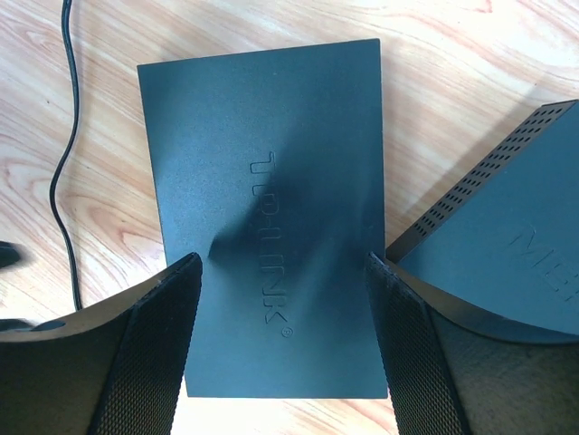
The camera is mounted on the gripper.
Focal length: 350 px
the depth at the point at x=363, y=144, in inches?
5.6
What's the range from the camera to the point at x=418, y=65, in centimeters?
15.6
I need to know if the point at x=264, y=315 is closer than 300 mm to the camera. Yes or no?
yes
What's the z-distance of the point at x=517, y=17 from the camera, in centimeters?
14.8
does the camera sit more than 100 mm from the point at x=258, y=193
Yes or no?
yes
